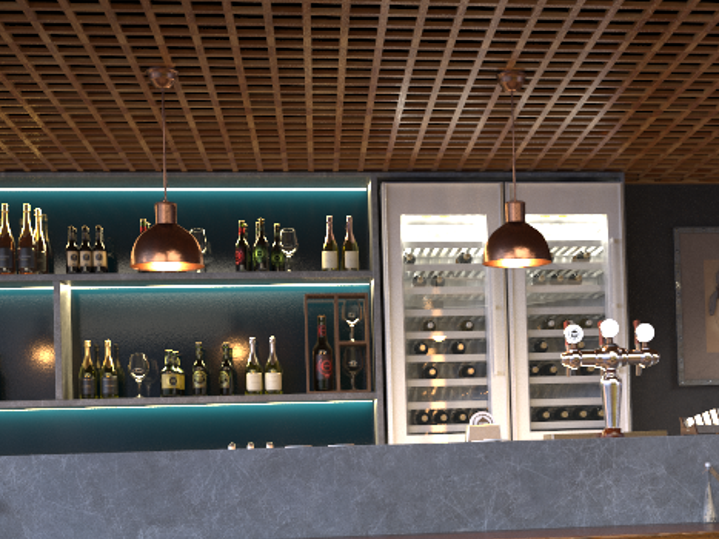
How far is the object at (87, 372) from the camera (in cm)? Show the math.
Opposite edges: (87, 339), (89, 398)
Physical span: about 27.8 cm
Apparent span = sqrt((89 - 87)^2 + (398 - 339)^2) = 59 px
Focal length: about 1370 px
Distance = focal length * physical span / apparent span = 1370 * 27.8 / 59 = 645.5 cm
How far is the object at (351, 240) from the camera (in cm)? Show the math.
Opposite edges: (349, 215), (351, 271)
Physical span: about 26.8 cm
Apparent span = sqrt((351 - 349)^2 + (271 - 215)^2) = 56 px
Distance = focal length * physical span / apparent span = 1370 * 26.8 / 56 = 655.6 cm
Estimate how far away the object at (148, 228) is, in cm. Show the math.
Opposite edges: (147, 222), (150, 268)
Physical span: about 22.1 cm
Apparent span = sqrt((150 - 147)^2 + (268 - 222)^2) = 46 px
Distance = focal length * physical span / apparent span = 1370 * 22.1 / 46 = 658.2 cm
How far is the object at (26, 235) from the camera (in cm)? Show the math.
Opposite edges: (26, 203), (29, 273)
Physical span: about 32.6 cm
Apparent span = sqrt((29 - 26)^2 + (273 - 203)^2) = 70 px
Distance = focal length * physical span / apparent span = 1370 * 32.6 / 70 = 638.0 cm
